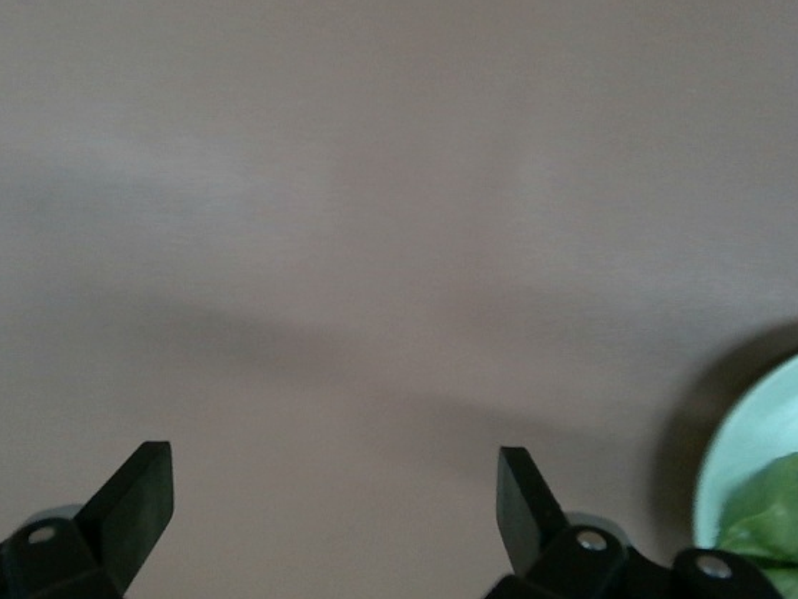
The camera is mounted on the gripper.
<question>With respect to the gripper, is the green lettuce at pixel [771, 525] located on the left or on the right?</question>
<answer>Right</answer>
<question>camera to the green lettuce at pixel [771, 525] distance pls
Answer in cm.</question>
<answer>28.0 cm</answer>
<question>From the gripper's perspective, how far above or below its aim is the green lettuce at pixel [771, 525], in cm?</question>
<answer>8.1 cm down</answer>
